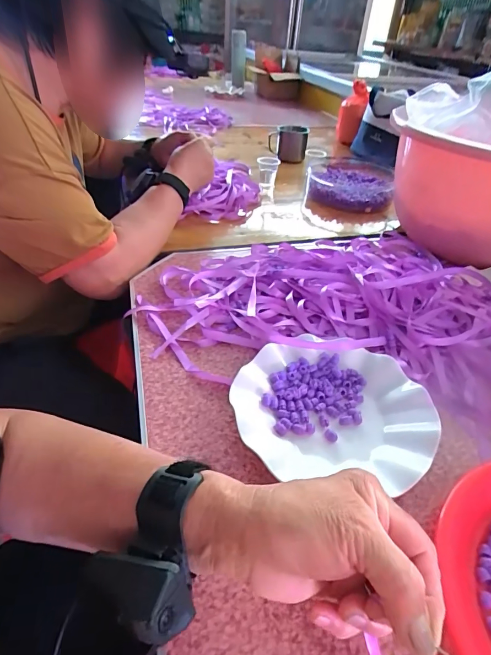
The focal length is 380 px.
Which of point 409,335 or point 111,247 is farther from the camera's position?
point 111,247

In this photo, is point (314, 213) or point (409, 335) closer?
point (409, 335)

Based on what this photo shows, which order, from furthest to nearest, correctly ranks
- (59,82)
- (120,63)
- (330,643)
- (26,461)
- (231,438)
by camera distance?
1. (120,63)
2. (59,82)
3. (231,438)
4. (26,461)
5. (330,643)

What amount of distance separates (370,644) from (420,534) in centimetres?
7.1

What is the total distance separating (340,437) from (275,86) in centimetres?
196.9

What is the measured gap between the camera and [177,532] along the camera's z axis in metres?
0.23

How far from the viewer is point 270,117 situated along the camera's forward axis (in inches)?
64.65

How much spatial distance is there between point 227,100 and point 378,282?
1.55m

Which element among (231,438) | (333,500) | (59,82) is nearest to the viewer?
(333,500)

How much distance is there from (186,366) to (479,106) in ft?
1.53

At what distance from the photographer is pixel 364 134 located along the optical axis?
1.11 metres

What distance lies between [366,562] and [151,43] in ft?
2.16

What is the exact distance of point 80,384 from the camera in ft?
2.15

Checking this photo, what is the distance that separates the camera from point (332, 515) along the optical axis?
20.6 cm

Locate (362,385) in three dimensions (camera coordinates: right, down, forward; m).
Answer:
(0.121, 0.060, 0.397)

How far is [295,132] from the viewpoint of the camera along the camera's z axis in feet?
3.29

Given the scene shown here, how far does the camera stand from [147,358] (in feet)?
1.39

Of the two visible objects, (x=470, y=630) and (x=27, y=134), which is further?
(x=27, y=134)

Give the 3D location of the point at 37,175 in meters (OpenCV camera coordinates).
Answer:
(-0.241, -0.177, 0.451)

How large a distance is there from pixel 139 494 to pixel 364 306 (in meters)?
0.34

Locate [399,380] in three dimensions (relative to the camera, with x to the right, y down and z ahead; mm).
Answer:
(159, 54, 394)

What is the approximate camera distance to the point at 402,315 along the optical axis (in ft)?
1.54

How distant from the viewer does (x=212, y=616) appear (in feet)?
0.82
